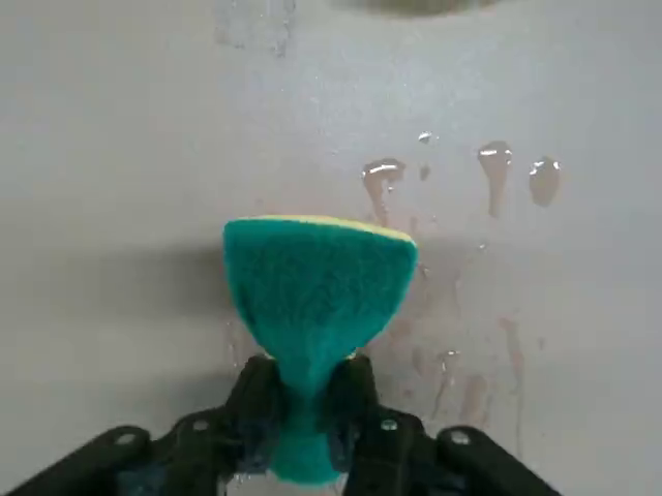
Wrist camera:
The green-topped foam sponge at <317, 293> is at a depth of 0.125m.
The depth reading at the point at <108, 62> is 0.158m.
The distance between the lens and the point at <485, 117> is 0.157m.
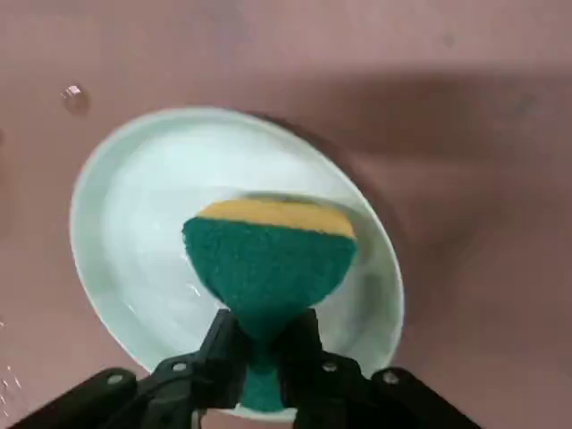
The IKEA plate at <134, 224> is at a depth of 0.201m.
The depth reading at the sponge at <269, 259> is 0.130m.
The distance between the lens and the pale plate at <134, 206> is 0.195m.
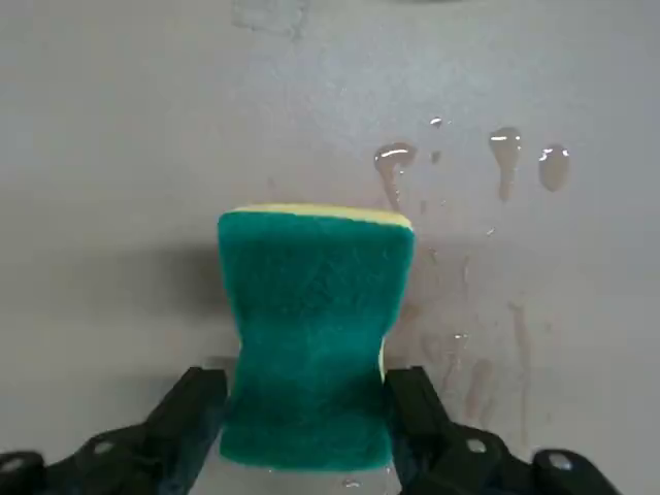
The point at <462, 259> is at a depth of 0.169m.
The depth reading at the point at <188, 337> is 0.178m.
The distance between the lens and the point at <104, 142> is 0.165m.
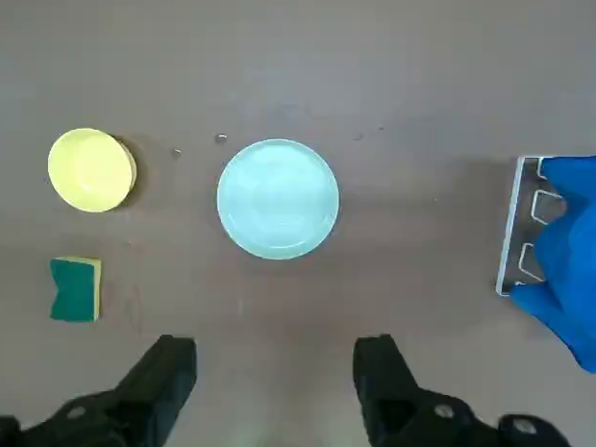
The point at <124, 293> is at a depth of 0.619m.
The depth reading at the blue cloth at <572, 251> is 0.445m.
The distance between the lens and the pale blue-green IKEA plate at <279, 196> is 0.577m.
